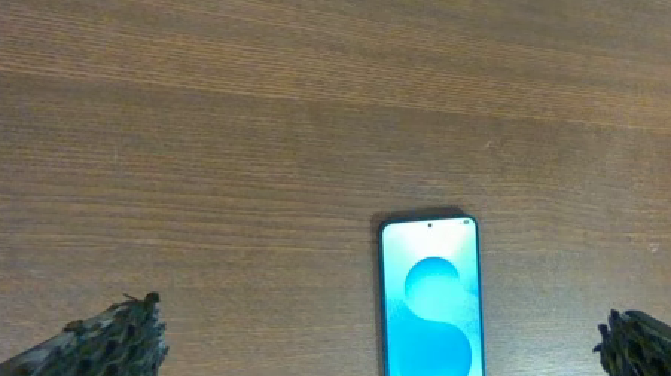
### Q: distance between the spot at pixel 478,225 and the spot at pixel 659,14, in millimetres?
262 millimetres

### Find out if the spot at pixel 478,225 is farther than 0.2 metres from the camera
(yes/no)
yes

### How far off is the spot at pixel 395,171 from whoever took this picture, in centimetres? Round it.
35 centimetres

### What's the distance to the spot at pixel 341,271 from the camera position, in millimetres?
346 millimetres

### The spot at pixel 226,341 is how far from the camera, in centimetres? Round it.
33 centimetres

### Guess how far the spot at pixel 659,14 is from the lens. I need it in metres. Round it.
0.40 metres

